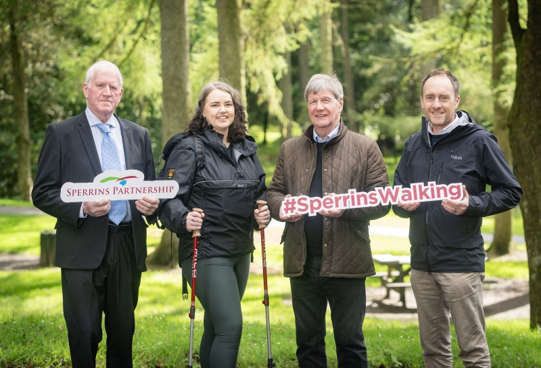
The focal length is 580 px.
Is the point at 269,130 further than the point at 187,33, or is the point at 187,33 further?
the point at 269,130

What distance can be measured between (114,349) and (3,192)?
82.5ft

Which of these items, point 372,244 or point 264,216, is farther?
point 372,244

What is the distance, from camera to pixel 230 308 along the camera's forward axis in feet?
12.6

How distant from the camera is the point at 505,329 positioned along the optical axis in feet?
21.5

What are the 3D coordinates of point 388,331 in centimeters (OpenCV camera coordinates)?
(131, 164, 642)

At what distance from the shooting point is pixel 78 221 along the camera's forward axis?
12.6 ft

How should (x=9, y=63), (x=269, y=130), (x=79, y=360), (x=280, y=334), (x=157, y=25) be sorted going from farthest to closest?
1. (x=269, y=130)
2. (x=9, y=63)
3. (x=157, y=25)
4. (x=280, y=334)
5. (x=79, y=360)

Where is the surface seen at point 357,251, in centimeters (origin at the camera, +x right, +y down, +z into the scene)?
(61, 47, 404)

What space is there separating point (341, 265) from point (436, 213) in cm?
75

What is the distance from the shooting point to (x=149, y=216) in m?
4.06

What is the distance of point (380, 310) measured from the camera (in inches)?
395

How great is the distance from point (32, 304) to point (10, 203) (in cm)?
1232

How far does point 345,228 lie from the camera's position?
13.3 ft

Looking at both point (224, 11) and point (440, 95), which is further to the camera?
point (224, 11)

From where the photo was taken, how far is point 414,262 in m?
4.09

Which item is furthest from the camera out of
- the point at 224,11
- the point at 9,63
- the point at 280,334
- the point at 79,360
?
the point at 9,63

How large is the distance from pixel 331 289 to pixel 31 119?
25702mm

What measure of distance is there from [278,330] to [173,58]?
5.84 meters

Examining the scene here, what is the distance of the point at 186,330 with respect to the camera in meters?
6.06

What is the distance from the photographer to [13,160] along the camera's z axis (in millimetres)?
26594

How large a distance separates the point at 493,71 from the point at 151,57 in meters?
7.91

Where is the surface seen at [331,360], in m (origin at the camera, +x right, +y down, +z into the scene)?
(0.56, 1.62, 5.30)
